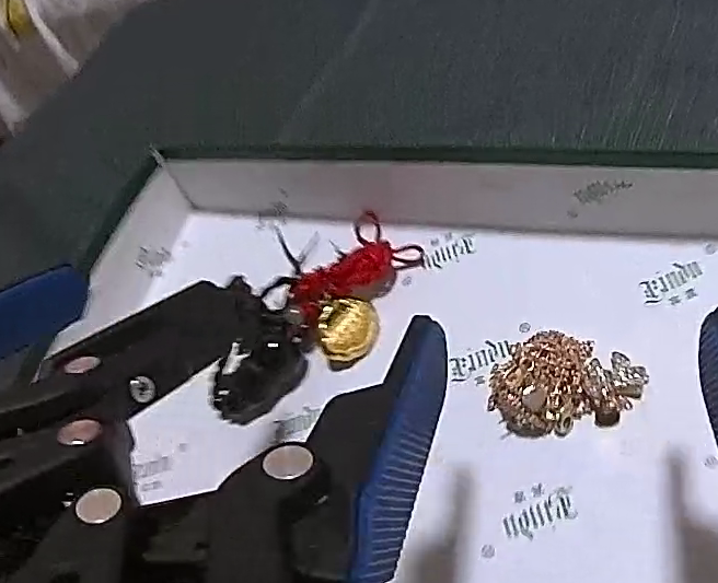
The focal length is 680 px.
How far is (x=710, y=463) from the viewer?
14.5 centimetres

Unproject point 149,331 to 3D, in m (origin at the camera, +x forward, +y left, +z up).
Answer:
(0.141, 0.046, -0.010)

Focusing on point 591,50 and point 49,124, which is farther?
point 49,124

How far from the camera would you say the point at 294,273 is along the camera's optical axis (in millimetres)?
239

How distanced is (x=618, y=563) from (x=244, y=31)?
1.246 feet

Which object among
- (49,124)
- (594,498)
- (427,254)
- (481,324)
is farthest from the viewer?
(49,124)

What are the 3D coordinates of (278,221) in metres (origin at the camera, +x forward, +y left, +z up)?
(0.257, 0.031, 0.026)

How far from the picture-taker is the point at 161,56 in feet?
1.433

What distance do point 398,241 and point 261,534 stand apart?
159mm

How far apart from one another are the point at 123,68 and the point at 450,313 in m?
0.359

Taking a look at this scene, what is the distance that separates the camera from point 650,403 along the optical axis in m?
0.161

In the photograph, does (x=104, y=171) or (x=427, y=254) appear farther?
(x=104, y=171)

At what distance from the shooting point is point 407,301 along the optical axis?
21.2 centimetres

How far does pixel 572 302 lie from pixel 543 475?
0.053 m

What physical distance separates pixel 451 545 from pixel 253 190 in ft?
0.486

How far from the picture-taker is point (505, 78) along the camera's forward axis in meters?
0.282

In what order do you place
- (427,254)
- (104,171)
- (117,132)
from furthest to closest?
(117,132) > (104,171) > (427,254)

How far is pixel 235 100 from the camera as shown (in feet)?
1.159

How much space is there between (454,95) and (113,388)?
8.48 inches

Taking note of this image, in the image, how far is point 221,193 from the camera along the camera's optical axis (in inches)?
10.37

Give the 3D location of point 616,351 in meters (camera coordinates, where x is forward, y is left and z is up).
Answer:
(0.173, -0.069, -0.018)

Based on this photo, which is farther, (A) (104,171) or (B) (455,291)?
(A) (104,171)

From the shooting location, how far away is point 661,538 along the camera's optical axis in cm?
14.2
